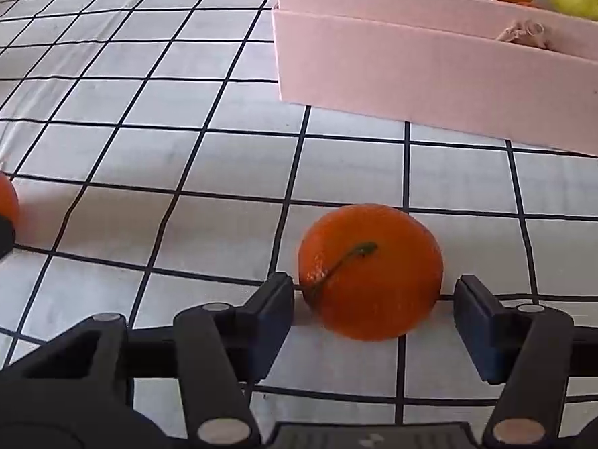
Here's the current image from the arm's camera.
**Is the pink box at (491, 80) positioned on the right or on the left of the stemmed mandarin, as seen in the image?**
right

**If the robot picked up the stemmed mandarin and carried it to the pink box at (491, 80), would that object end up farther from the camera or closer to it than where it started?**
farther

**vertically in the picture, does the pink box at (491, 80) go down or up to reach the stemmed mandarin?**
down

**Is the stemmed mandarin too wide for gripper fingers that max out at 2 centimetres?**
yep

